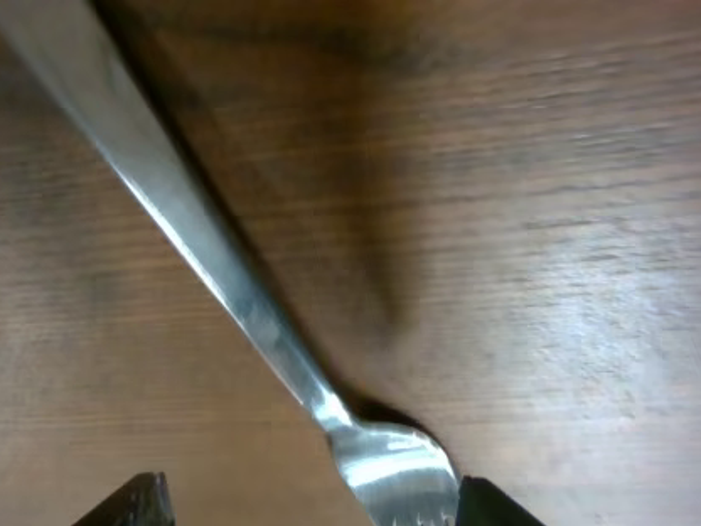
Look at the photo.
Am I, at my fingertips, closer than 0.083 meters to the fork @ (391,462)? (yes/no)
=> yes
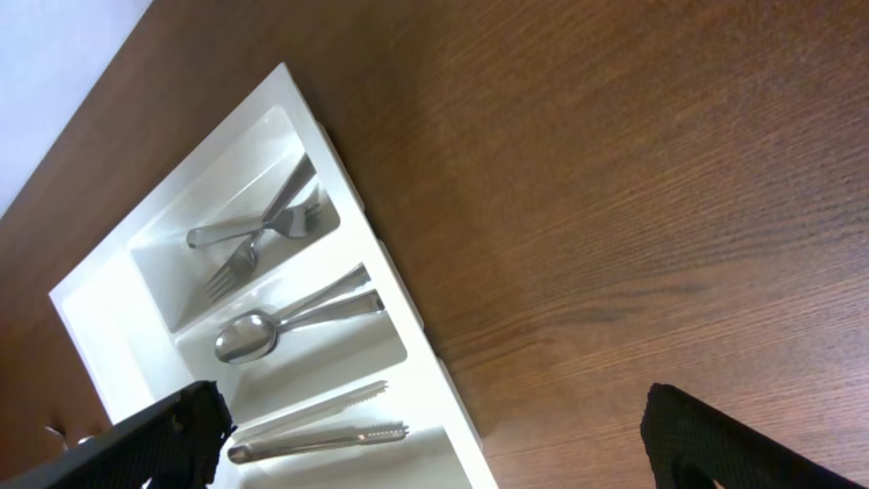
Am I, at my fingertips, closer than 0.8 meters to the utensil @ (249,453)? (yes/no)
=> yes
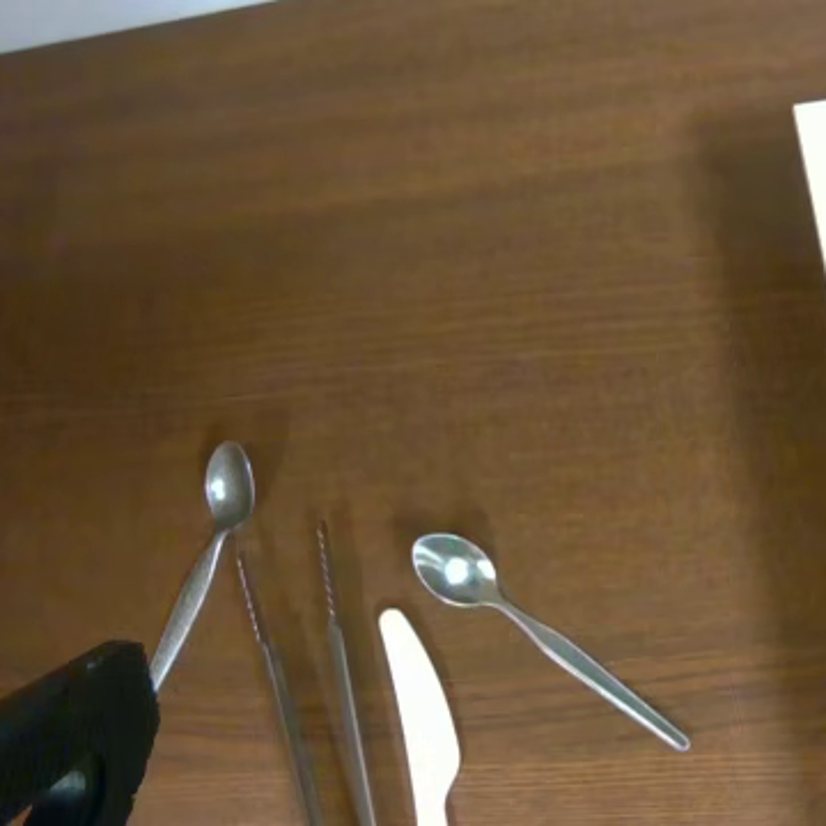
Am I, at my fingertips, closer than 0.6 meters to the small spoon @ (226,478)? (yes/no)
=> yes
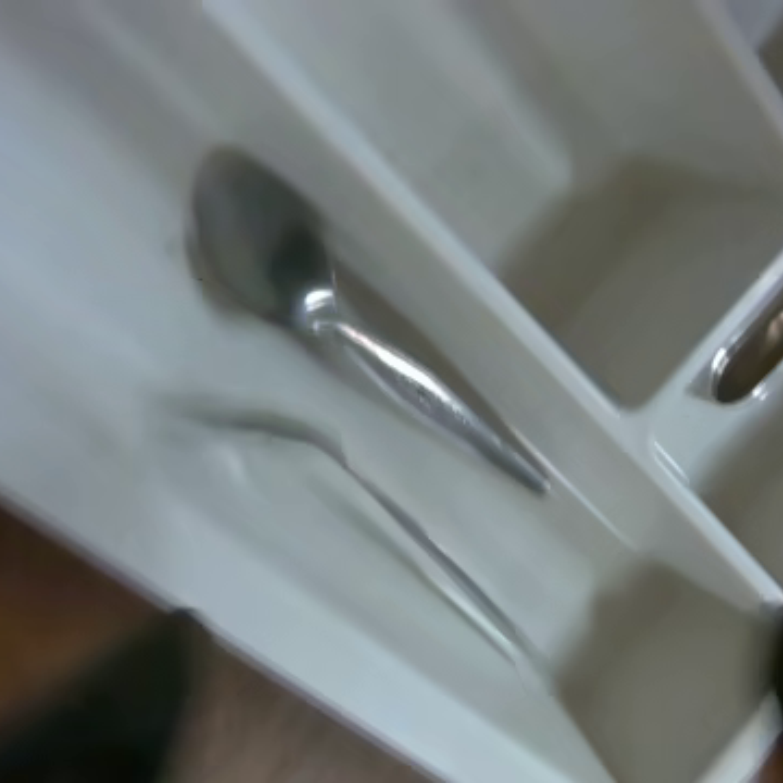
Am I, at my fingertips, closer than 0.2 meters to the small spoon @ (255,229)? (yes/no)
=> yes
